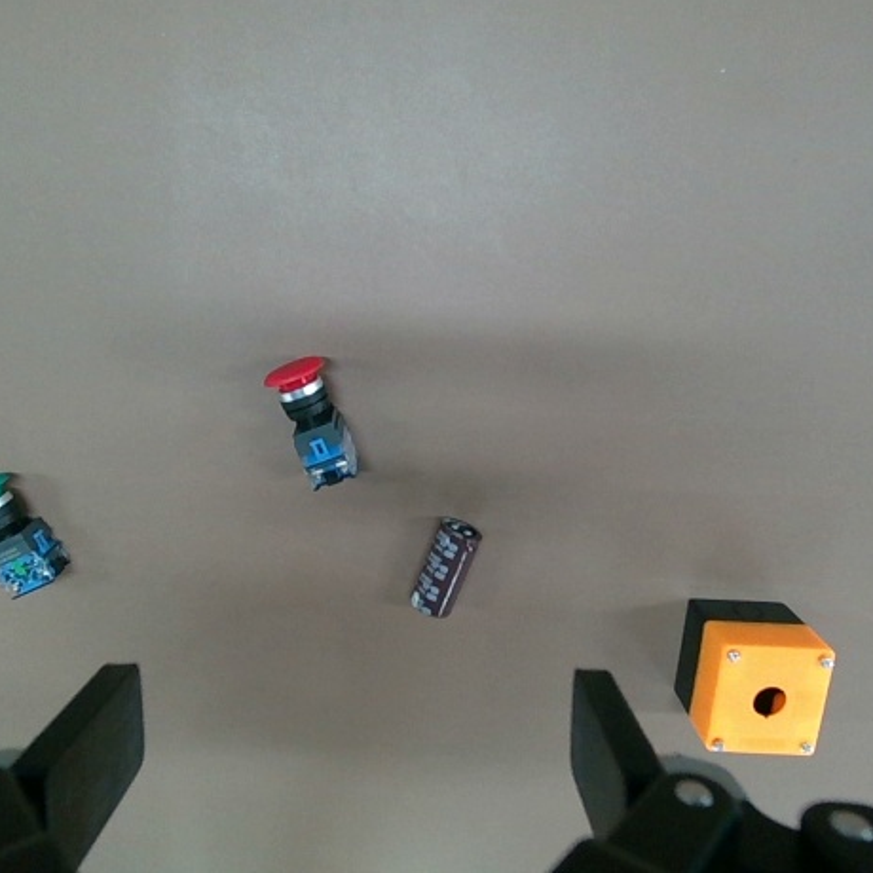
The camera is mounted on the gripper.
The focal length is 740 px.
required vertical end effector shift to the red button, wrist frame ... up 2.1 inches
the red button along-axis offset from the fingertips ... 11.5 inches
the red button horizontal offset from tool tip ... left 2.2 inches
